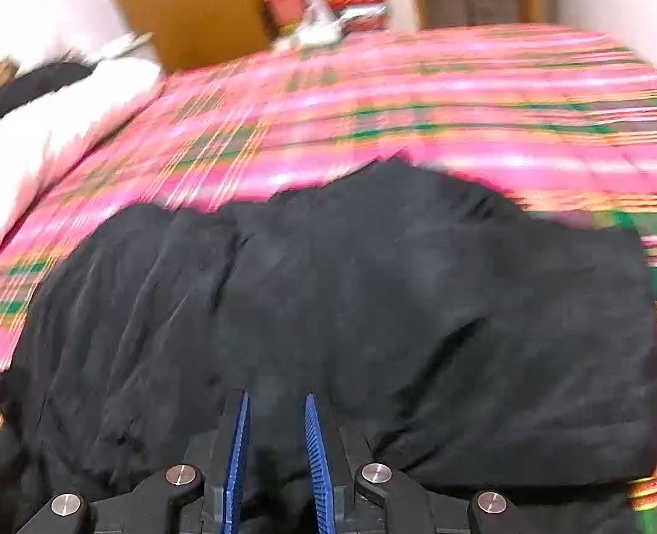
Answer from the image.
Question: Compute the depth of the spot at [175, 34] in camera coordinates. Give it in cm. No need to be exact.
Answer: 183 cm.

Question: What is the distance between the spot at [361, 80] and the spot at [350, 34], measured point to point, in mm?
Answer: 1784 mm.

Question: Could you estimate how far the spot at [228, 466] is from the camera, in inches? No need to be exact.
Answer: 3 in.

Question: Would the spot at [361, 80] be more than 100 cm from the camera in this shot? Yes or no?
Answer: No.

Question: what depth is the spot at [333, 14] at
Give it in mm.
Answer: 2014 mm.

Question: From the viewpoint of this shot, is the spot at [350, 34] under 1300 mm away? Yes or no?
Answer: No.

